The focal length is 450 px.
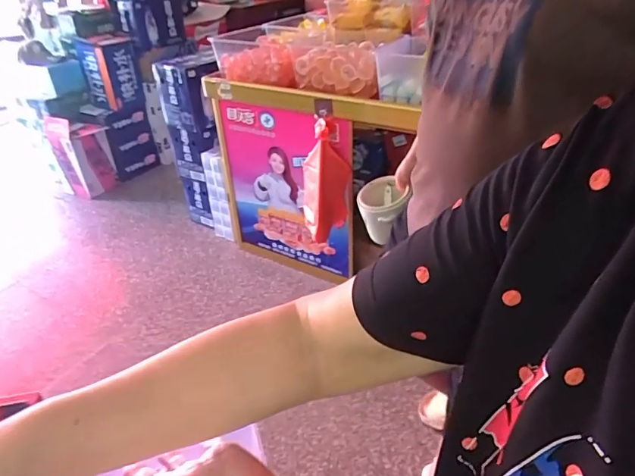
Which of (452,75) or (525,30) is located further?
(452,75)

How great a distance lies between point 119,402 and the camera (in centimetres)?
29.0

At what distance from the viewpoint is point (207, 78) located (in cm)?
173.6

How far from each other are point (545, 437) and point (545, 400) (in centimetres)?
1.9

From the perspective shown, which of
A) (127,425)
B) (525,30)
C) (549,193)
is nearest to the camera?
(549,193)

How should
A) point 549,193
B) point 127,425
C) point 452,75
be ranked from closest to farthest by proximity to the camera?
point 549,193 → point 127,425 → point 452,75

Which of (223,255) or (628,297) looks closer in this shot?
(628,297)

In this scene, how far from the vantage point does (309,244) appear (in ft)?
6.062

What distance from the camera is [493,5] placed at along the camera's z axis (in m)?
0.473

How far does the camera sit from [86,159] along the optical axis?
2.611m

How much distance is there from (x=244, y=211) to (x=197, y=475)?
1677mm

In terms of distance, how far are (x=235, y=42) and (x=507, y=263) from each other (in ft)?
5.274

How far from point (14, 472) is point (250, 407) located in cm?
14.8

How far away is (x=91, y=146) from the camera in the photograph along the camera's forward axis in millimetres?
2610

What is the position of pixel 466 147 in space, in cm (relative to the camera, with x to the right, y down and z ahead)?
(16.7, -10.2, 50.6)

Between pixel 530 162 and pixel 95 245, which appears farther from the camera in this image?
pixel 95 245

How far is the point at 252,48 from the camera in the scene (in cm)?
162.6

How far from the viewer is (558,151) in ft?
0.760

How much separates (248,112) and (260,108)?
6.5cm

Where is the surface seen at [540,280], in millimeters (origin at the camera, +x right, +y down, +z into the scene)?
(117, 22, 236)

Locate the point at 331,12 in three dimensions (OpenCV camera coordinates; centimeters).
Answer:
(5.4, -86.2, 172.6)

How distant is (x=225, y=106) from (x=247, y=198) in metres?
0.382

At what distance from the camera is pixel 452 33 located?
0.533 metres
